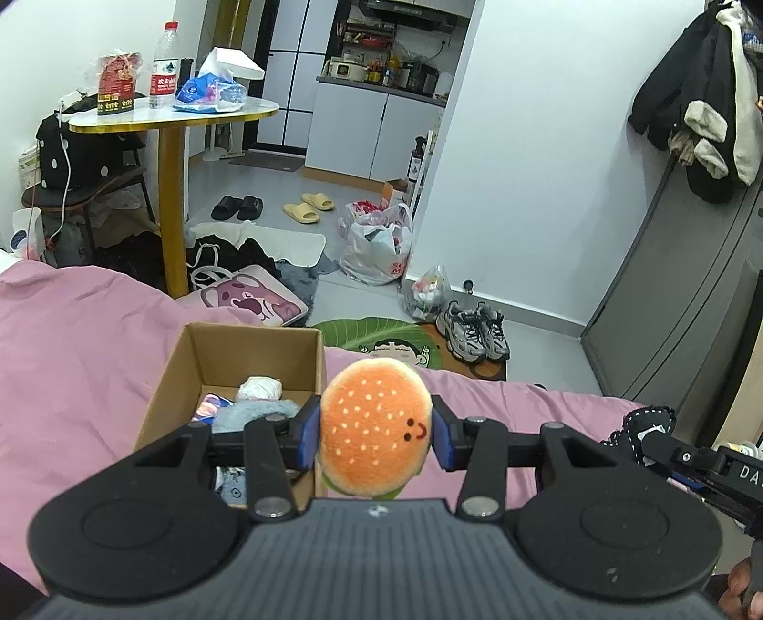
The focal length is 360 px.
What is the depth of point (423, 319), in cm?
129.8
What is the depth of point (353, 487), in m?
0.11
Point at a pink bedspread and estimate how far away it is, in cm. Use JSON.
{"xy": [85, 363], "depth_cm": 34.2}
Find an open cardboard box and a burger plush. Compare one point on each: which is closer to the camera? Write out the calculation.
Open cardboard box: at (257, 348), depth ≈ 36.1 cm
Burger plush: at (374, 429), depth ≈ 11.5 cm
Depths: 11.5 < 36.1
Closer to the camera: burger plush
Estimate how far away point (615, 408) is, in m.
0.47
